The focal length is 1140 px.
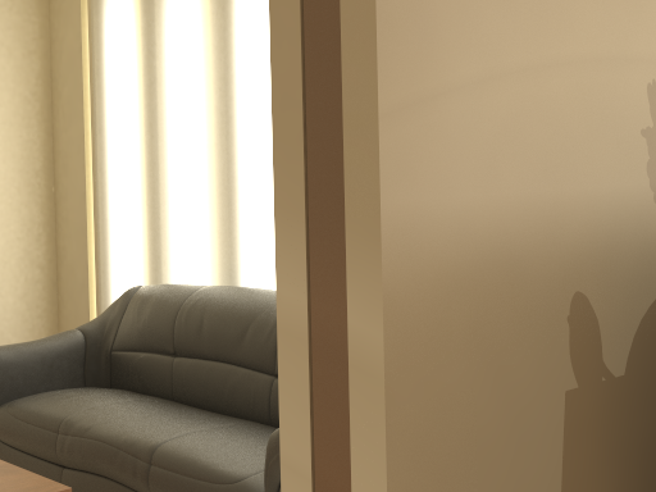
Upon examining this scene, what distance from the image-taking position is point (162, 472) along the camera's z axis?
4139 millimetres

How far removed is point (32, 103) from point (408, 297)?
19.6ft

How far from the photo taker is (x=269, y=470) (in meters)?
3.72

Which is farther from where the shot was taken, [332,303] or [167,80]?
[167,80]

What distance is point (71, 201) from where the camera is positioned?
645 centimetres

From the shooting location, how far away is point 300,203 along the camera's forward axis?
0.84 m

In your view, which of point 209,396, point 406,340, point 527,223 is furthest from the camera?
point 209,396

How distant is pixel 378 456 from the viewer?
80cm

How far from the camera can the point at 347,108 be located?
795 mm

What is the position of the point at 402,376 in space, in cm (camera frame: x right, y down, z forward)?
(5, 9, 80)

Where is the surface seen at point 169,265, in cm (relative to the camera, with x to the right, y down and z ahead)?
(-81, 10, 577)

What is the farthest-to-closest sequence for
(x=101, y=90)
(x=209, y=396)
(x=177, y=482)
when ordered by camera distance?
(x=101, y=90)
(x=209, y=396)
(x=177, y=482)

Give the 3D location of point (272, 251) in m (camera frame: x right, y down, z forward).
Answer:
(-0.26, 0.03, 5.20)

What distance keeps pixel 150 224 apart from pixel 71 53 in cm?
122

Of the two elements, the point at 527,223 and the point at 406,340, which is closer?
the point at 406,340

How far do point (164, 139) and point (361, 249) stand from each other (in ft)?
16.5

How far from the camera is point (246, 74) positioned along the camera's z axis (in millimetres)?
5235

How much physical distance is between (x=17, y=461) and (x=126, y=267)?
1413 millimetres

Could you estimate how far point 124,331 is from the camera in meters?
5.38

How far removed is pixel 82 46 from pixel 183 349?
213 cm

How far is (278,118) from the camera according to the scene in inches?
33.4

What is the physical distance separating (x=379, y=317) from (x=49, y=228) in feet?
19.7

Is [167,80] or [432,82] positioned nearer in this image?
[432,82]
